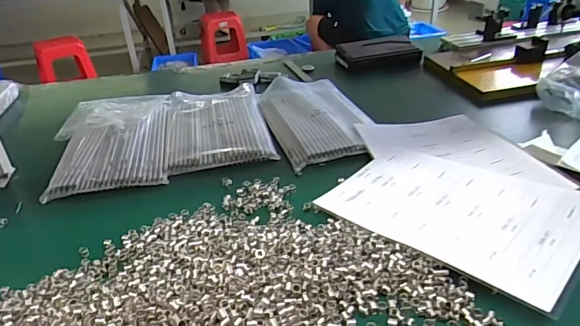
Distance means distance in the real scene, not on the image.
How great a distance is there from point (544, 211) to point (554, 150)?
0.568 ft

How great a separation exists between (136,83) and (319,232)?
0.794 metres

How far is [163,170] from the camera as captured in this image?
2.323 feet

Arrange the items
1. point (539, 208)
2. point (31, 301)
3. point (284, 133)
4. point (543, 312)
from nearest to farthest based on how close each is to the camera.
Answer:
point (543, 312) → point (31, 301) → point (539, 208) → point (284, 133)

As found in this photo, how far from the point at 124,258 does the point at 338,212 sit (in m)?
0.277

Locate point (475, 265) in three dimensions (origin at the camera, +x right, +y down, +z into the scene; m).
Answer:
(0.200, 0.111, 0.470)

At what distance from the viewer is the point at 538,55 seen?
103.6cm

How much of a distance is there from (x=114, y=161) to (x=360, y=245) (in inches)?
17.29

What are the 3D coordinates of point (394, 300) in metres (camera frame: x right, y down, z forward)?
(0.108, 0.143, 0.450)

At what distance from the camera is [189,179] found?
0.694m

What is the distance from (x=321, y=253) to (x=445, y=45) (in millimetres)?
920

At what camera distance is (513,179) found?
600mm

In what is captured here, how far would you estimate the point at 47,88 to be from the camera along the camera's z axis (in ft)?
3.661

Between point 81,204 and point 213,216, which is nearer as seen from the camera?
point 213,216

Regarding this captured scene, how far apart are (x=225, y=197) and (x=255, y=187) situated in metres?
0.048

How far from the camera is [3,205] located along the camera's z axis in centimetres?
66.4

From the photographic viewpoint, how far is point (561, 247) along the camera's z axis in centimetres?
47.8

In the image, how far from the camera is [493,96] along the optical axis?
0.922 metres

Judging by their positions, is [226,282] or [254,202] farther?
[254,202]

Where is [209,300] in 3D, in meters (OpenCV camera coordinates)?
(-0.081, 0.139, 0.441)

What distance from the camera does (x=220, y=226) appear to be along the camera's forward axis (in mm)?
573

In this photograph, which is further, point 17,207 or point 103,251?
point 17,207

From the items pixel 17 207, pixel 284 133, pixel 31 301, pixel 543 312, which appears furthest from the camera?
pixel 284 133
